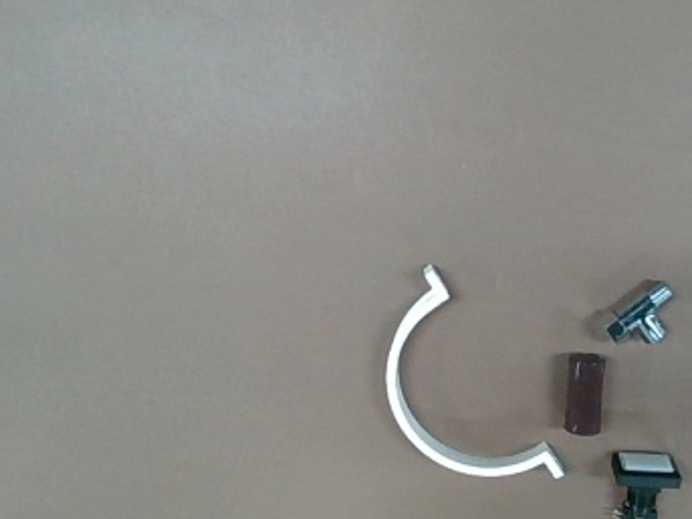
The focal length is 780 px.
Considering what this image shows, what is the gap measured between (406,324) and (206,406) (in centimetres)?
18.8

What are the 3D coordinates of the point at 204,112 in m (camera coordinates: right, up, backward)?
(-0.110, 0.116, -0.639)

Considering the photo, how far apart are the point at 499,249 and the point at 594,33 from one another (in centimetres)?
18.1

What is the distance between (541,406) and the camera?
628 mm

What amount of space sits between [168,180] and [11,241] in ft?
0.475

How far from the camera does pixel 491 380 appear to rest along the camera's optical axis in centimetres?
63.2

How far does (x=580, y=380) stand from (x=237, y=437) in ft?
0.954

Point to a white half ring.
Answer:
(420, 433)

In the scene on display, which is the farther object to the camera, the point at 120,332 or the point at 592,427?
the point at 120,332

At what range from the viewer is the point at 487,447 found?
64.0 cm

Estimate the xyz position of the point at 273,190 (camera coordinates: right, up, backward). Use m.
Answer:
(-0.056, 0.055, -0.639)

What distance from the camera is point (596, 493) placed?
631 millimetres

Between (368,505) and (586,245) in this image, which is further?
(368,505)

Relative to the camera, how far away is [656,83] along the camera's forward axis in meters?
0.578

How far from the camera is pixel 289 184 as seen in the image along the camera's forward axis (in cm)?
63.6

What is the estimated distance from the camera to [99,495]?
70.2cm

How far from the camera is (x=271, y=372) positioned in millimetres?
661

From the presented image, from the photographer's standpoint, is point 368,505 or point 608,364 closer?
point 608,364
